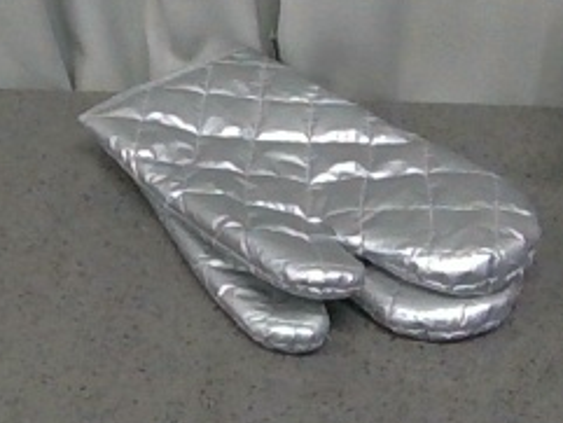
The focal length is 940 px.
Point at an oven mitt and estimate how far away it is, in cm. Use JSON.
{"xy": [288, 181], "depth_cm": 55.9}
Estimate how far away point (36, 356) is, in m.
0.476
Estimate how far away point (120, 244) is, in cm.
55.4
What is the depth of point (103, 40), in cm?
68.7
